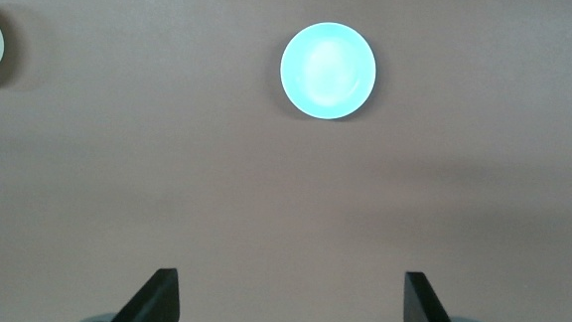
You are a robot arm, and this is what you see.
The blue bowl appears at a camera distance of 52.3 centimetres.
The span of the blue bowl from edge to edge is 12.4 centimetres.
